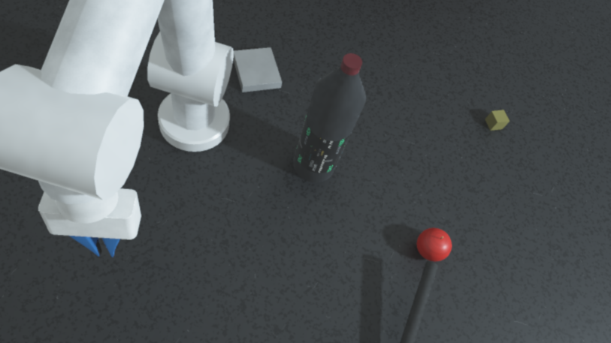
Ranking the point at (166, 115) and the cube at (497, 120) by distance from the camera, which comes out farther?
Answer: cube at (497, 120)
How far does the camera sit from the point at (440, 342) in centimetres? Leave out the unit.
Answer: 85.0
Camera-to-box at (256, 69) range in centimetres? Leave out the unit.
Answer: 106.0
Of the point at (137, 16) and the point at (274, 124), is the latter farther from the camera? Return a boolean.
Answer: True
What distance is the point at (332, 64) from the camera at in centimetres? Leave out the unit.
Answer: 113.6
